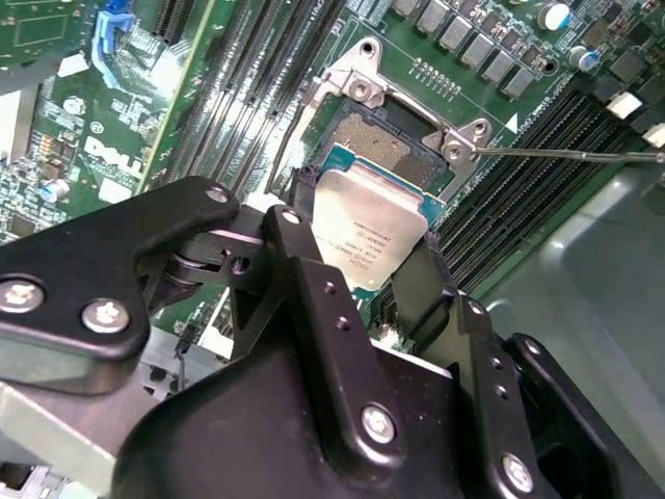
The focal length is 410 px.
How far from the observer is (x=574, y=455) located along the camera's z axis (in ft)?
0.297

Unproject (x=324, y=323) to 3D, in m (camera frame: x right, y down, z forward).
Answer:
(-0.001, 0.014, 0.075)

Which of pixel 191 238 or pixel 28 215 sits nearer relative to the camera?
pixel 191 238

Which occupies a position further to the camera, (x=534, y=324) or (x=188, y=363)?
(x=188, y=363)

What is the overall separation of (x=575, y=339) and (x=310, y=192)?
121mm

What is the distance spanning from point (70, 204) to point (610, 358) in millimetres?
241

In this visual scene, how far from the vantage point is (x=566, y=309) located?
0.172 metres

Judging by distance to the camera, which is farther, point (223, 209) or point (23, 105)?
point (23, 105)

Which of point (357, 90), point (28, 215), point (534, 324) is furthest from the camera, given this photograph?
point (28, 215)

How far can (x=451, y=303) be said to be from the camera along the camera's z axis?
0.408ft

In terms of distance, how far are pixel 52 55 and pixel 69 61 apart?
0.033 meters

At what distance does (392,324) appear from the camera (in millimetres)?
217

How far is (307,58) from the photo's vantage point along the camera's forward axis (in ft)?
0.513

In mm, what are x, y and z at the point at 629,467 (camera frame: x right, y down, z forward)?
(62, 46, 85)

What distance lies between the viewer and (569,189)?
17.7 cm

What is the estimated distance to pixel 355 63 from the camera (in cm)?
15.7

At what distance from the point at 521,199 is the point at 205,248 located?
145 millimetres

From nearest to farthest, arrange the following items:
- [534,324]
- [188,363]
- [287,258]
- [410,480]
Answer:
[410,480] < [287,258] < [534,324] < [188,363]

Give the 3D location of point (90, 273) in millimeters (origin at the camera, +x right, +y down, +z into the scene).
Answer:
(-39, 4, 66)

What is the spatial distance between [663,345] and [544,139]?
0.087m

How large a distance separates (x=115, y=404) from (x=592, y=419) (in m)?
0.100

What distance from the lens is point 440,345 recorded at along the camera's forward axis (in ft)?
0.372

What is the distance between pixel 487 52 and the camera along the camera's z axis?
0.148 m
